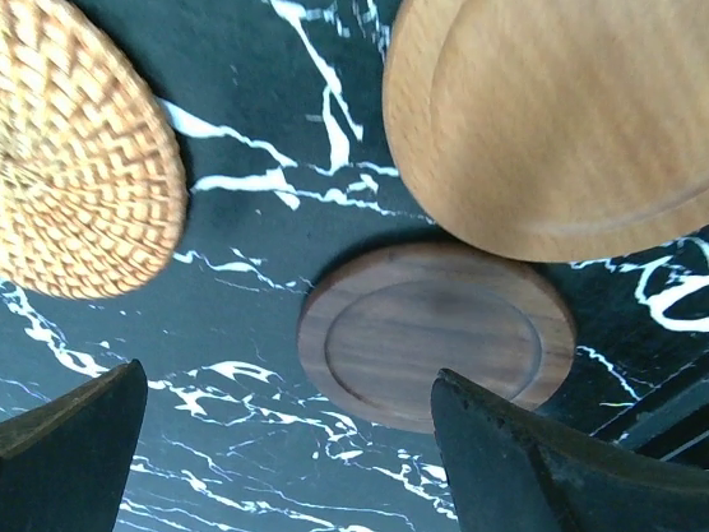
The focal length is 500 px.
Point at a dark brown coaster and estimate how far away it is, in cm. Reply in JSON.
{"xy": [435, 334], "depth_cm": 16.2}
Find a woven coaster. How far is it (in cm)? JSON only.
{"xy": [21, 140], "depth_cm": 13.9}
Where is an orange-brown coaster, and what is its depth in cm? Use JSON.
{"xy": [556, 116], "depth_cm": 10.7}
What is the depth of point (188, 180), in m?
0.144
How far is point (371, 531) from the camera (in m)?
0.285
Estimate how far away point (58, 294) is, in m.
0.181
